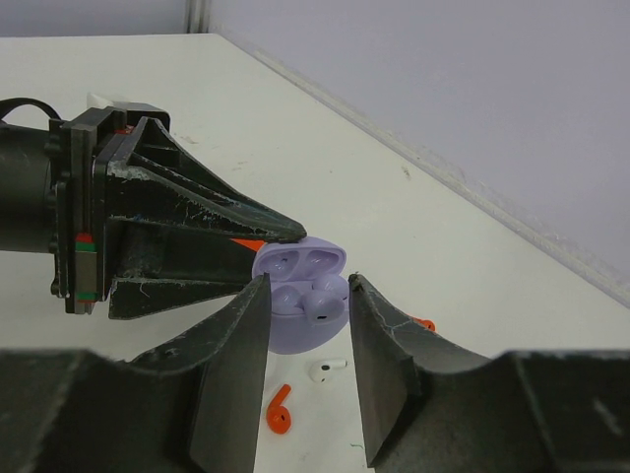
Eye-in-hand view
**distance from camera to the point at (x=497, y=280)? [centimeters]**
42.8 centimeters

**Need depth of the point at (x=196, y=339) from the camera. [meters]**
0.084 meters

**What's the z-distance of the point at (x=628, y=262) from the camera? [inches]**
18.0 inches

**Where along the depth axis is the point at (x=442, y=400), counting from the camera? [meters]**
0.049 meters

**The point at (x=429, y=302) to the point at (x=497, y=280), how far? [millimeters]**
113 millimeters

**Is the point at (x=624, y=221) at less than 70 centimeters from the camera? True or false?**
true

